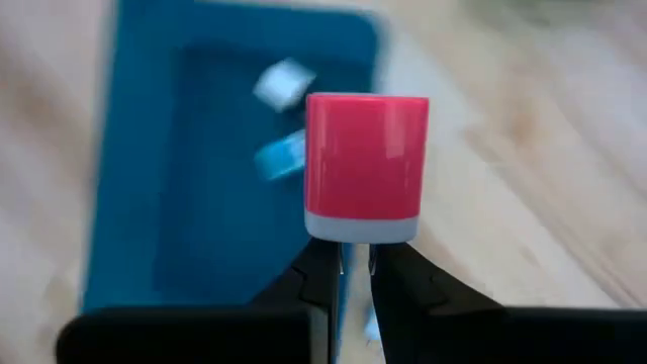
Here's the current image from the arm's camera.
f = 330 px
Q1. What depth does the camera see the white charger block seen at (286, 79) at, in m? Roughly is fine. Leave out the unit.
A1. 0.24

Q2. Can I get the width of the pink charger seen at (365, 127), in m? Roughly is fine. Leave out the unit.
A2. 0.03

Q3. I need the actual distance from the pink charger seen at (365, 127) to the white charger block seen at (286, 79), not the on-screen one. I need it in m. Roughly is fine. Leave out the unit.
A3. 0.18

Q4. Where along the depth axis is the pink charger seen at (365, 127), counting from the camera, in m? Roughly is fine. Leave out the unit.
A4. 0.08

